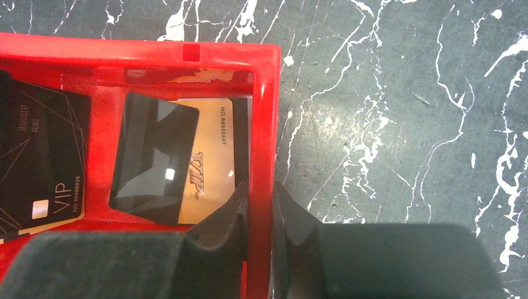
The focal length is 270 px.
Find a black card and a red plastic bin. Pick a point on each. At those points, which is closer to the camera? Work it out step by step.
Black card: pixel (160, 121), depth ~ 18.1 cm
Red plastic bin: pixel (80, 65), depth ~ 11.8 cm
Depths: 11.8 < 18.1
Answer: red plastic bin
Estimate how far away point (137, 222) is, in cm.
19.3
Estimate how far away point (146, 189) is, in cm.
18.9
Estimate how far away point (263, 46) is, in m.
0.11
